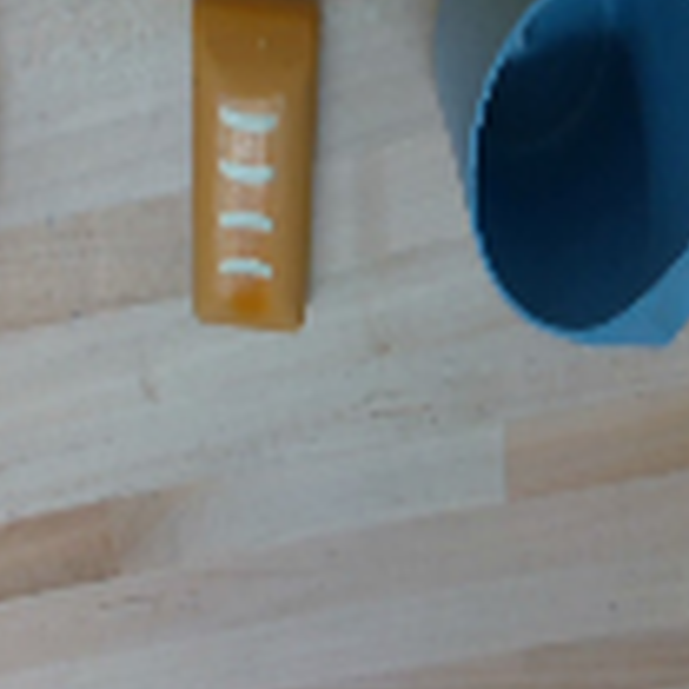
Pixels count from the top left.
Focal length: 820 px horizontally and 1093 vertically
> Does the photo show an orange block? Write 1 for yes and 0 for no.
1
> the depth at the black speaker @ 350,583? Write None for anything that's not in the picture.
None
